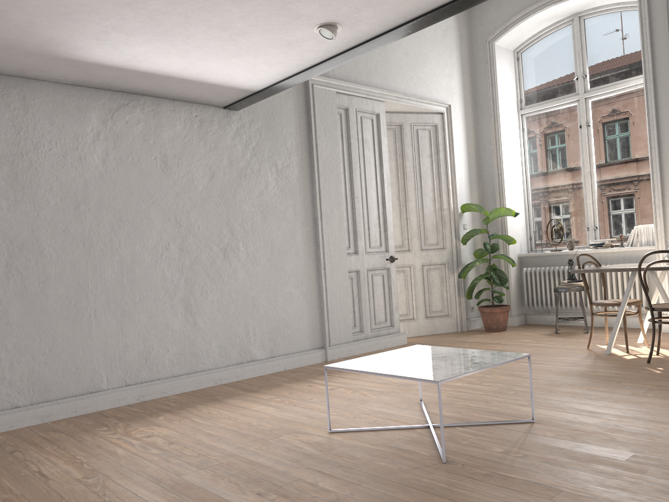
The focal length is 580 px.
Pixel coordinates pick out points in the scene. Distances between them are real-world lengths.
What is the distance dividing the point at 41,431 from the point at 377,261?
376 centimetres

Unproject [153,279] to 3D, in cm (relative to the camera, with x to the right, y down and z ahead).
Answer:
(-148, 19, 472)

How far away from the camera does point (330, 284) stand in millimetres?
5997

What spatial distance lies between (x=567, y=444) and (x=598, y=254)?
184 inches

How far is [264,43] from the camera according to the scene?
3.81m

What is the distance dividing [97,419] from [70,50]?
250 cm

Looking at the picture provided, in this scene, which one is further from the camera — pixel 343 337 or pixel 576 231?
pixel 576 231

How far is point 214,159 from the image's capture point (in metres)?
5.16

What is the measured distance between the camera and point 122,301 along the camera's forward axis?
4544mm

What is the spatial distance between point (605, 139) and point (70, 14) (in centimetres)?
621

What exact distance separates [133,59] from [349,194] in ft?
9.53

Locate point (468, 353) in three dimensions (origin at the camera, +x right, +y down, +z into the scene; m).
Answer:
(0.81, 0.59, 3.50)

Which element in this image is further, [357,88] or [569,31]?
[569,31]

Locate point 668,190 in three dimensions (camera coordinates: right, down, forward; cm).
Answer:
(356, -70, 618)

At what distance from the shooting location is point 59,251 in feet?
14.0

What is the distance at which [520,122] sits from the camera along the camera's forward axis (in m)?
7.93

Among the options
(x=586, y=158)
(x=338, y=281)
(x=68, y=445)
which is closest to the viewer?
(x=68, y=445)

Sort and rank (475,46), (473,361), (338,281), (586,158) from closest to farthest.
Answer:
(473,361)
(338,281)
(586,158)
(475,46)

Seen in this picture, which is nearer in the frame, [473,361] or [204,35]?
[473,361]

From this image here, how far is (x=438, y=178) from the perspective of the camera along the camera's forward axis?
7415mm

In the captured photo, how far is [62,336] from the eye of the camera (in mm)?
4238

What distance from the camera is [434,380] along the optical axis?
2799 mm

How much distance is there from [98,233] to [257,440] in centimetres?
215
